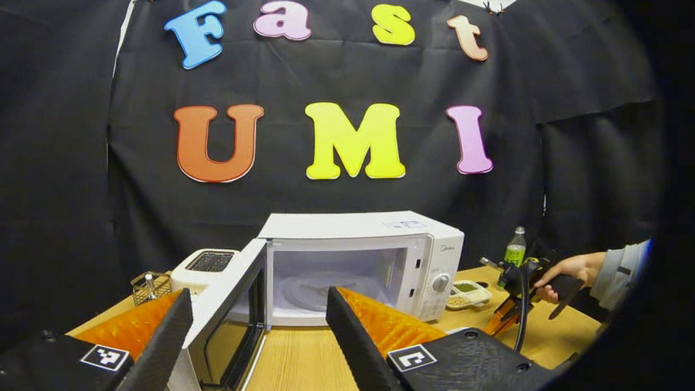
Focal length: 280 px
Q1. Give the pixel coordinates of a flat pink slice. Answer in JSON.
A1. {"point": null}

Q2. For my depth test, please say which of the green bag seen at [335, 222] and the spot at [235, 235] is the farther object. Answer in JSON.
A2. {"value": null}

